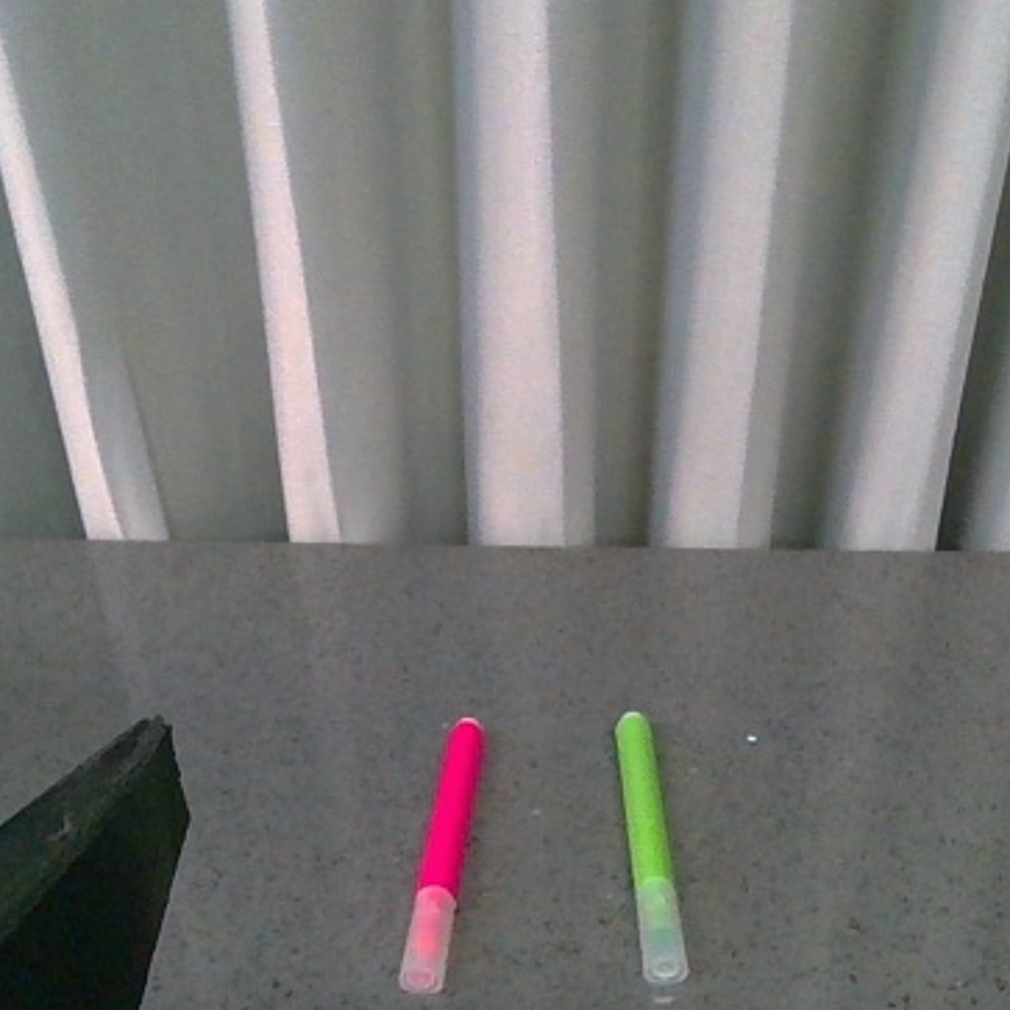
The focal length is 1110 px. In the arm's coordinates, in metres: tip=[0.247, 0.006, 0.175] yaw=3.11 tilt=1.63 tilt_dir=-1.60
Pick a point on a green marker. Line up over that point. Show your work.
Green marker: at (652, 863)
Spot straight below the gripper: below the picture
Error right in the picture ≈ 0.033 m
Error up in the picture ≈ 0.240 m
Picture right, in the arm's axes = (cos(yaw), sin(yaw)) = (cos(3.11), sin(3.11)) = (-1.000, 0.032)
Picture up, in the arm's axes = (-sin(yaw), cos(yaw)) = (-0.032, -1.000)
Move = error right × picture right + error up × picture up = 0.033 × (-1.000, 0.032) + 0.240 × (-0.032, -1.000) = (-0.041, -0.239) m
New position = tip + move = (0.247, 0.006) + (-0.041, -0.239) = (0.206, -0.233) m
Distance to move = √((-0.041)² + (-0.239)²) = 0.242 m
Lined up before the move (within 0.02 m)? 0.242 ≥ 0.02, so no
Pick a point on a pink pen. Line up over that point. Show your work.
Pink pen: at (449, 830)
Spot straight below the gripper: below the picture
Error right in the picture ≈ -0.046 m
Error up in the picture ≈ 0.257 m
Picture right, in the arm's axes = (cos(yaw), sin(yaw)) = (cos(3.11), sin(3.11)) = (-1.000, 0.032)
Picture up, in the arm's axes = (-sin(yaw), cos(yaw)) = (-0.032, -1.000)
Move = error right × picture right + error up × picture up = -0.046 × (-1.000, 0.032) + 0.257 × (-0.032, -1.000) = (0.038, -0.258) m
New position = tip + move = (0.247, 0.006) + (0.038, -0.258) = (0.285, -0.252) m
Distance to move = √(0.038² + (-0.258)²) = 0.261 m
Lined up before the move (within 0.02 m)? 0.261 ≥ 0.02, so no
